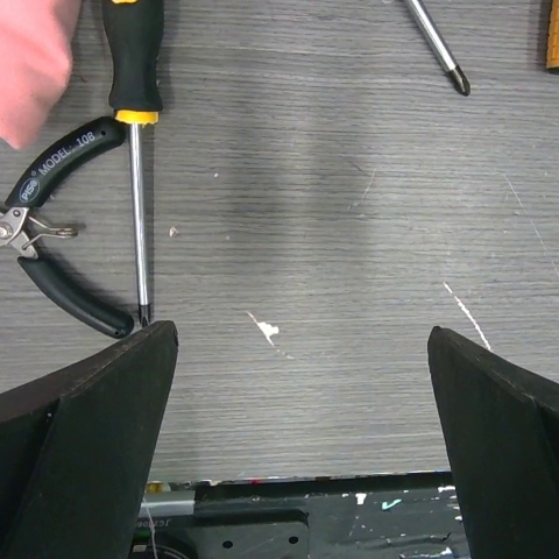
left or right from the jaws to the thin screwdriver located at x=425, y=22	Right.
left/right shift for the yellow-black screwdriver located at x=133, y=22	Left 6.2 cm.
lateral gap from the jaws to the pliers	Left 8.3 cm.
gripper advance to level with the thin screwdriver located at x=425, y=22	12.6 cm.
forward reach from the fingertips to the yellow-black screwdriver located at x=133, y=22	9.7 cm.
the shaft located at x=135, y=128 left-right relation to gripper	Left.
